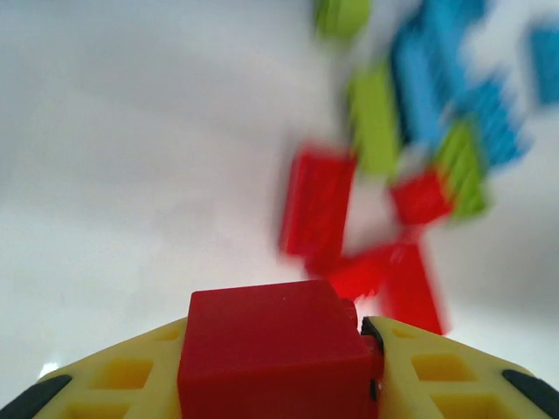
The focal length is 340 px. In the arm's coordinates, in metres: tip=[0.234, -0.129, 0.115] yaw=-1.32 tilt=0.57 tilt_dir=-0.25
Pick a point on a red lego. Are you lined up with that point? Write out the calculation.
Red lego: at (272, 349)
Spot straight below the gripper: (285, 336)
Gap right in the picture ≈ -0.011 m
Gap up in the picture ≈ 0.007 m, ignoring height (the point only appears below the landing spot because of the viewpoint)
Picture right, in the arm's axes = (cos(yaw), sin(yaw)) = (cos(-1.32), sin(-1.32)) = (0.248, -0.969)
Picture up, in the arm's axes = (-sin(yaw), cos(yaw)) = (0.969, 0.248)
Move = gap right * picture right + gap up * picture up = -0.011 * (0.248, -0.969) + 0.007 * (0.969, 0.248) = (0.004, 0.012) m
Goal = tip + move = (0.234, -0.129) + (0.004, 0.012) = (0.238, -0.117) m
Distance to move = sqrt(0.004^2 + 0.012^2) = 0.013 m
Lined up (within 0.02 m)? 0.013 < 0.02, so yes
